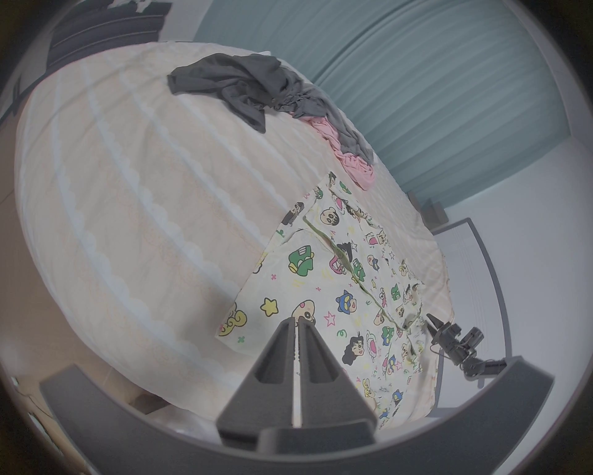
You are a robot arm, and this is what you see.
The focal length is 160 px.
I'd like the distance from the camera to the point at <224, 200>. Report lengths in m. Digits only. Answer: 0.194
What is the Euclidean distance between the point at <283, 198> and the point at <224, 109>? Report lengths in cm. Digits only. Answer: 22.9
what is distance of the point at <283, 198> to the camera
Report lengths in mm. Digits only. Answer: 261
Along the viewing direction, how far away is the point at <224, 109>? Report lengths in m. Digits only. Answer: 0.251
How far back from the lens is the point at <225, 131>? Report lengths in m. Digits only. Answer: 0.236
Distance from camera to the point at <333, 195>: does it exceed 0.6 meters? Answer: No.
